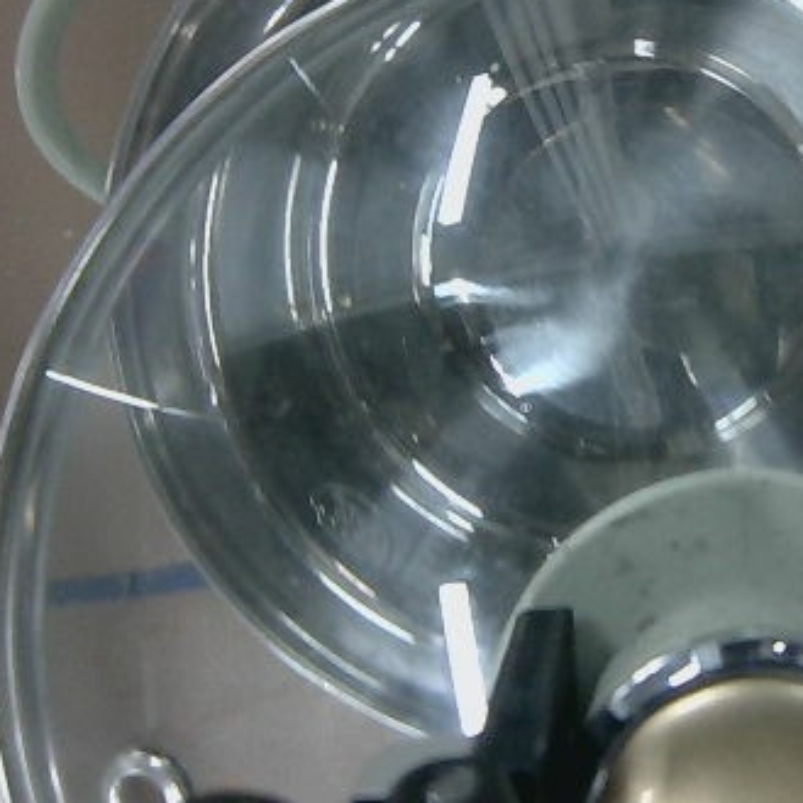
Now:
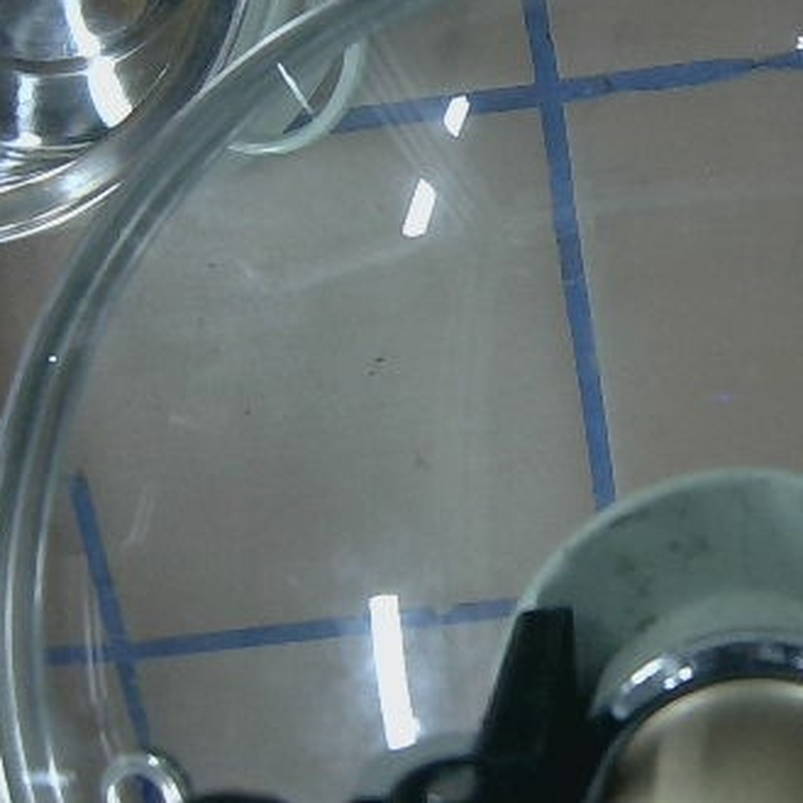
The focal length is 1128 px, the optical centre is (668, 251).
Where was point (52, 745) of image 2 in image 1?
moved
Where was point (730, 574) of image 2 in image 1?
moved
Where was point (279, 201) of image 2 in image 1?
out of view
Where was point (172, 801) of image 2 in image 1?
moved
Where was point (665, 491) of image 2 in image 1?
moved
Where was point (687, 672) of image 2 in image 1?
moved
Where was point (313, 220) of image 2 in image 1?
out of view
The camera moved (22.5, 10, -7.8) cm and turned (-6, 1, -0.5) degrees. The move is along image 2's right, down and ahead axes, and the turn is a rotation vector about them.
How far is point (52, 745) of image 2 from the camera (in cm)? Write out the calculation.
Match in image 1: it moved, so can't triangulate
Estimated depth ≈ 18.6 cm
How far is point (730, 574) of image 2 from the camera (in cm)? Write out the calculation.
Match in image 1: it moved, so can't triangulate
Estimated depth ≈ 14.2 cm
